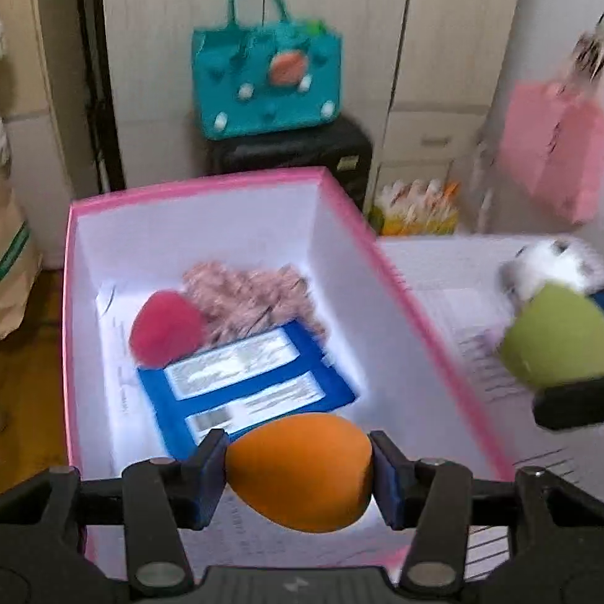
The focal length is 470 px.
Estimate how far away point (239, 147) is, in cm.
88.1
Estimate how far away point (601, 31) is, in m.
0.71
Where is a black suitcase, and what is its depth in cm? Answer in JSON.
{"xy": [340, 144], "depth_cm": 93.0}
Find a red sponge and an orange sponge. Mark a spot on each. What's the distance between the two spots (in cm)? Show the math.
Red sponge: pixel (168, 329), depth ≈ 34.0 cm
Orange sponge: pixel (302, 471), depth ≈ 13.0 cm
Gap in the image plane ≈ 10.5 cm
Depth gap = 34.0 - 13.0 = 21.0 cm
Straight-line distance = √(gap in the image plane² + depth gap²) = √(10.5² + 21.0²) = 23.5 cm
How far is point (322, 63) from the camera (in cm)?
81.7
